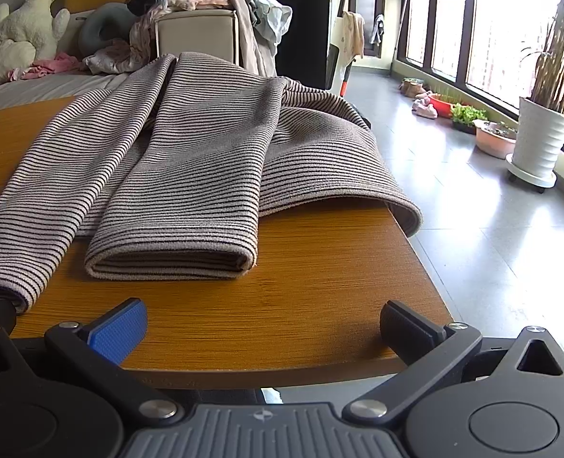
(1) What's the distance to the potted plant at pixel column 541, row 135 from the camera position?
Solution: Maybe 136.0 cm.
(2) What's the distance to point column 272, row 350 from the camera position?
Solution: Maybe 14.6 cm.
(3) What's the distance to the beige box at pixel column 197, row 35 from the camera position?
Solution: Maybe 90.2 cm.
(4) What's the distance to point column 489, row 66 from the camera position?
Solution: Maybe 225.2 cm.
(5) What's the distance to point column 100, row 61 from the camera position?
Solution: Maybe 103.2 cm.
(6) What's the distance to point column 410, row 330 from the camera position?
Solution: Maybe 11.0 cm.
